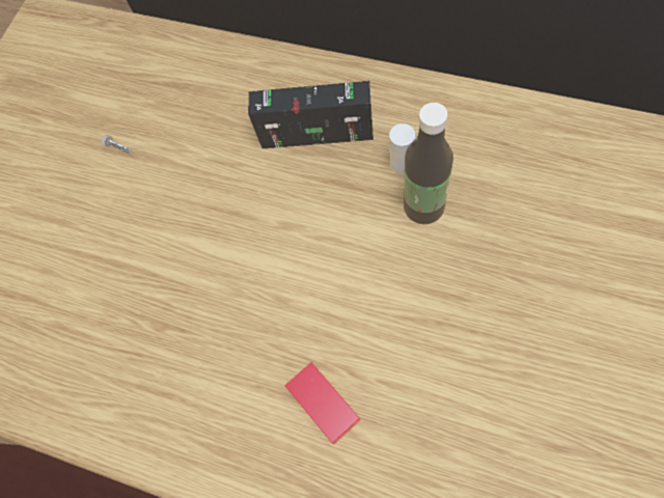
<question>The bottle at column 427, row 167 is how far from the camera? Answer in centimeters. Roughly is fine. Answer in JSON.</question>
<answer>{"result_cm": 71}</answer>
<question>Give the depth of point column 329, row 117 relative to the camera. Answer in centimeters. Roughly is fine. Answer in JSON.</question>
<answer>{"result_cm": 85}</answer>
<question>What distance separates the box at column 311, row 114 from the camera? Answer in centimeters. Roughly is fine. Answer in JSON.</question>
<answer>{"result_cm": 84}</answer>
